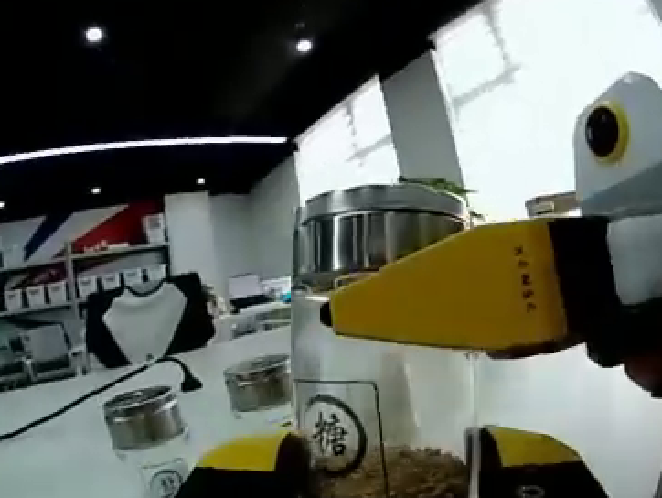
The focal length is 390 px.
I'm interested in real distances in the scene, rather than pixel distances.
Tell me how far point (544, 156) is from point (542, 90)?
44.5 cm

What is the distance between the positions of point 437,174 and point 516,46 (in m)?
1.16

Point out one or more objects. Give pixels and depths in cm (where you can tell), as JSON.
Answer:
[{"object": "desk", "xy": [13, 495]}, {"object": "seasoning bottle", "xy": [381, 449], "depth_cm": 8.2}]

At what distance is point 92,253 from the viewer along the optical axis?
14.064 ft

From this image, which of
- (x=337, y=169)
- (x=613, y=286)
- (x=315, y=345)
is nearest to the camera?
(x=613, y=286)

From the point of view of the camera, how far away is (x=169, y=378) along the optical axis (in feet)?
2.30

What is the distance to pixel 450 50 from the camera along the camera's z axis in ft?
8.59

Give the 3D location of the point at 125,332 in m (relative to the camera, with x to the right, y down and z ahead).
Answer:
(-0.690, 0.262, 1.124)

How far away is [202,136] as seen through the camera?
3.73 meters

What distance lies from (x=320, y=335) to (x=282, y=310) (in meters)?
2.94

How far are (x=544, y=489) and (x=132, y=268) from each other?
5184 millimetres

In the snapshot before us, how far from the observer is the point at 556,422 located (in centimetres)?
20.5

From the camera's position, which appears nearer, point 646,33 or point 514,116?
point 646,33

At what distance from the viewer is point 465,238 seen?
0.07 meters

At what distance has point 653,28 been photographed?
1.32 m

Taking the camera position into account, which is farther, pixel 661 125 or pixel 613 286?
pixel 661 125

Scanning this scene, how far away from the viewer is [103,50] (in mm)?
2421

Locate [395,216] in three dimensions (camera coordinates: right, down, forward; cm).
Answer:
(1.5, -0.8, 9.1)
